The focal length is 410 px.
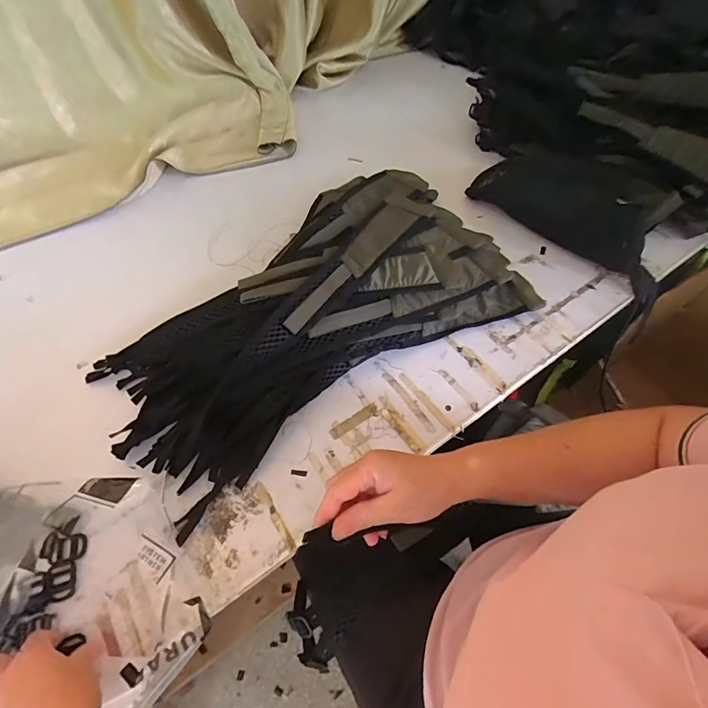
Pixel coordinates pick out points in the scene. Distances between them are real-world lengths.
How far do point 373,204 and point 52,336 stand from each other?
51.6 centimetres

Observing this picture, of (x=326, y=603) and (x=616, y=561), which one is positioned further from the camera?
(x=326, y=603)

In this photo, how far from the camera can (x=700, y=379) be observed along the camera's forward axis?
3.794ft

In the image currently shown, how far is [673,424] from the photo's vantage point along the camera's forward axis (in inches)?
13.82

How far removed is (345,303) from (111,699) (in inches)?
18.27

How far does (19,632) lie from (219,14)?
2.920ft

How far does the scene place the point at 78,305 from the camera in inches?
24.68

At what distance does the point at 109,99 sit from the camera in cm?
78.8

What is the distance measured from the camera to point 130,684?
0.38 metres

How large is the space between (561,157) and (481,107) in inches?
7.37

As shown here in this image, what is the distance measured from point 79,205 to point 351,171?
48.2 cm

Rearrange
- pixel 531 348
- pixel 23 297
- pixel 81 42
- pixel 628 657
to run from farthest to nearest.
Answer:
pixel 81 42
pixel 23 297
pixel 531 348
pixel 628 657

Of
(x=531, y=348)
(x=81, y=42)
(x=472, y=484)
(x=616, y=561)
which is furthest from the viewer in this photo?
(x=81, y=42)

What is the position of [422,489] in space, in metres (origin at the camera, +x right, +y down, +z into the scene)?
(0.058, 0.113, 0.339)

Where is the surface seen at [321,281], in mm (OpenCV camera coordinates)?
(-43, -96, 540)

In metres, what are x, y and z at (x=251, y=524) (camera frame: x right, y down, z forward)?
(-0.115, 0.191, 0.455)

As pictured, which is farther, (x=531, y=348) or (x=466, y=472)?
(x=531, y=348)

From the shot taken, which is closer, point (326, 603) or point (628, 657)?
point (628, 657)

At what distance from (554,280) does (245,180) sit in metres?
0.56

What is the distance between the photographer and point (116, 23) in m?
0.68

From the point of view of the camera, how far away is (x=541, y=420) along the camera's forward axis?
568 mm

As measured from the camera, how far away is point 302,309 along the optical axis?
522mm

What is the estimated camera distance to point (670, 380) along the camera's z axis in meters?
1.19
